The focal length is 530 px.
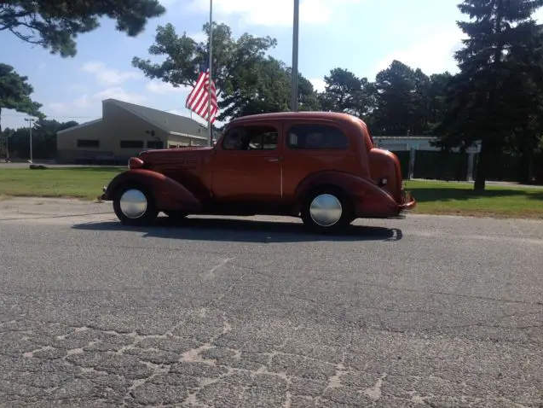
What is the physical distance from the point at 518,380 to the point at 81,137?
6241 centimetres

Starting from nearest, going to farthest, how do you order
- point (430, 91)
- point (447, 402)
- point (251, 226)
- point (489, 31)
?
1. point (447, 402)
2. point (251, 226)
3. point (489, 31)
4. point (430, 91)

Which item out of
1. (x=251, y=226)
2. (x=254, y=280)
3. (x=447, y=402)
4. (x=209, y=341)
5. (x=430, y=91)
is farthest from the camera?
(x=430, y=91)

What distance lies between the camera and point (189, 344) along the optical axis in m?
3.81

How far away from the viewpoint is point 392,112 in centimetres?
7926

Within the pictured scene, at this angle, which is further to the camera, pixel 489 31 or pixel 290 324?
pixel 489 31

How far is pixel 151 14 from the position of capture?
26.8 metres

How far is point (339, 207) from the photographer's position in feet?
27.3

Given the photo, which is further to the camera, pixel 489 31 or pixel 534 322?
pixel 489 31

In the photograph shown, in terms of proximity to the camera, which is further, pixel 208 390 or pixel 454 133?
pixel 454 133

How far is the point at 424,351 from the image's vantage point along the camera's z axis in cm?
374

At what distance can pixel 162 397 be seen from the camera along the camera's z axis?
309 cm

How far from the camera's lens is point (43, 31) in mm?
26381

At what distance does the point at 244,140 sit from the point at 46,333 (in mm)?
5620

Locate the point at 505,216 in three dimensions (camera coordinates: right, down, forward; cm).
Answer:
(513, 27, 1174)

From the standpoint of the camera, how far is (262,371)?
11.2ft

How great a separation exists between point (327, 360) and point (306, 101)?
59.2 metres

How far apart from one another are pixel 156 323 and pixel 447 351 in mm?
2201

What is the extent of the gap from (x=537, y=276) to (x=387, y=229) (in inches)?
140

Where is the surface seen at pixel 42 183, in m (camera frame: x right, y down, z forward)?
(-9.08, -0.83, 21.13)

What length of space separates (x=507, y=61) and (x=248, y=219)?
17.2 meters

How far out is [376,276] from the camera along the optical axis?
5720 mm

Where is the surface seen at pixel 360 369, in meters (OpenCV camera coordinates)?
(0.57, 1.07, 3.46)
